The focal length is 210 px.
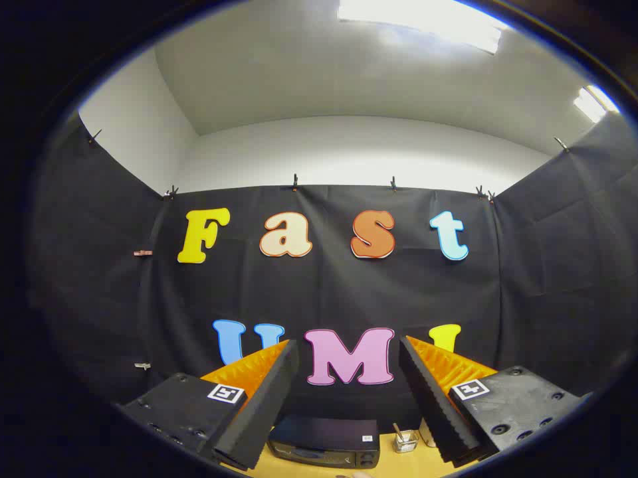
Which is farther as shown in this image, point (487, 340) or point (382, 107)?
point (382, 107)

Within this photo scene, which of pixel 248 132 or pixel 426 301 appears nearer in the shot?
pixel 426 301

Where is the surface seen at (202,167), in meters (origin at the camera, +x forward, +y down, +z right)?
(1.535, -0.690, -1.024)

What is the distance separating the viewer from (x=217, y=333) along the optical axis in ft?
2.39

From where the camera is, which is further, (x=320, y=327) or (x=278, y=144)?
(x=278, y=144)

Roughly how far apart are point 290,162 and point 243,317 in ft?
3.83

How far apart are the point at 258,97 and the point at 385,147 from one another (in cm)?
120.0

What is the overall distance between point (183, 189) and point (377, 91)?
72.24 inches

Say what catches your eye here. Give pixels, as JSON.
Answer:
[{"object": "small clear jar", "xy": [405, 440]}, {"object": "toaster oven", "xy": [325, 441]}]

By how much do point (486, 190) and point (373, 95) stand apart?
1244 mm

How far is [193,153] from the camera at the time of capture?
163.8 centimetres

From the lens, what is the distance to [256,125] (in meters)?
1.67

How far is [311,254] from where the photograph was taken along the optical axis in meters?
0.83

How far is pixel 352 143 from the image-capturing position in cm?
143.6

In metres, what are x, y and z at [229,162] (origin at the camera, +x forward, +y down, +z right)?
(1.505, -0.695, -0.737)

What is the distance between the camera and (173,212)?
93.7cm

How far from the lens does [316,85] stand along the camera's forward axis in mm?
1281

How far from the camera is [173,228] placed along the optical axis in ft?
2.96
